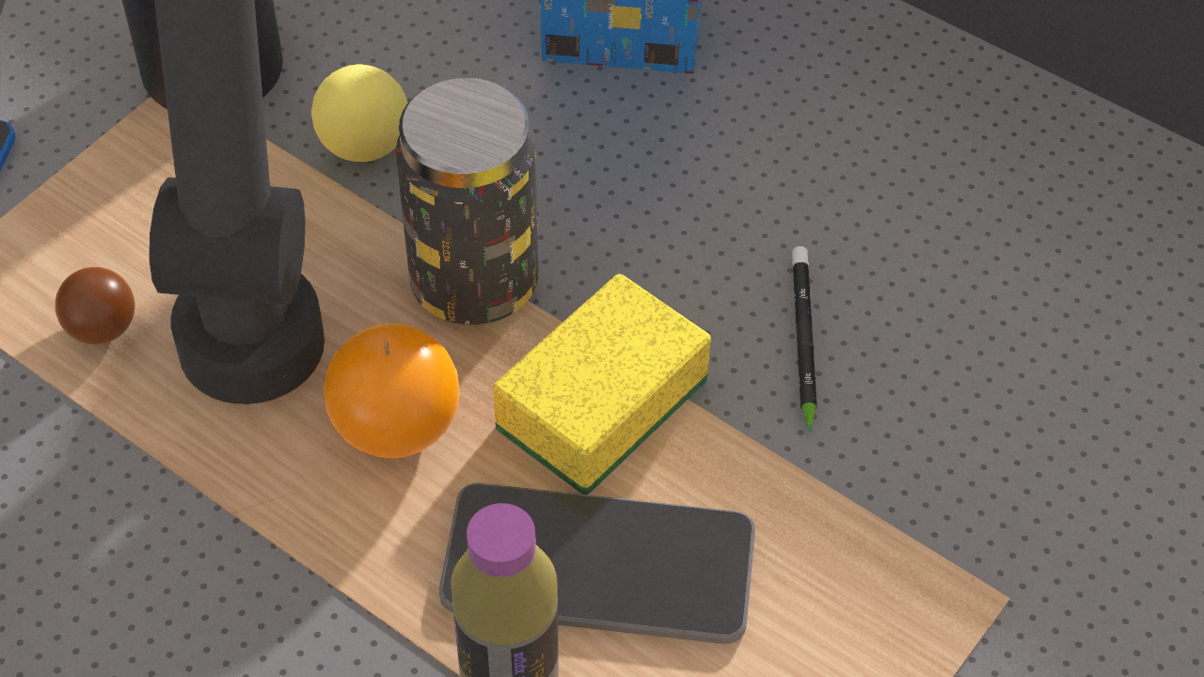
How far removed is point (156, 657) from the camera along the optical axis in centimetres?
101.3

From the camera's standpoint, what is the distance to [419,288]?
1.12 meters

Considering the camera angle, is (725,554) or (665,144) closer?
(725,554)

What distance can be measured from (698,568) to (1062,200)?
1.116ft

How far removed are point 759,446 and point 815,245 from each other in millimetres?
146

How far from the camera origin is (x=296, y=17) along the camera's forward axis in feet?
4.21

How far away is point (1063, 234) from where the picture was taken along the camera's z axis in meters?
1.18

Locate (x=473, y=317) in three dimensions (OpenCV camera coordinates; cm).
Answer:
(-7.1, -1.2, 112.4)

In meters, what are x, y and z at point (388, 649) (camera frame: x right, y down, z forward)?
(-0.107, 0.156, 1.017)

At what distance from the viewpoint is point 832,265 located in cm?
116.7

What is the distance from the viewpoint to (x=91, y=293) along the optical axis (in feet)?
3.60

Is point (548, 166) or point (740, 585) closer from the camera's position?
point (740, 585)

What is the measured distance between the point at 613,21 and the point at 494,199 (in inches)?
8.80

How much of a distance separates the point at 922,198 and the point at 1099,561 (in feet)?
0.84

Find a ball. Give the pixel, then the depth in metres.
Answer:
[94,306], 1.095 metres

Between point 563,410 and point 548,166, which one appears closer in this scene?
point 563,410

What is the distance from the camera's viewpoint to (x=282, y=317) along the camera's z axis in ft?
3.57

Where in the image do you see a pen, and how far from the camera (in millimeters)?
(804, 334), 1126 millimeters

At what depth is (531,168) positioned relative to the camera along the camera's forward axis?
41.89 inches
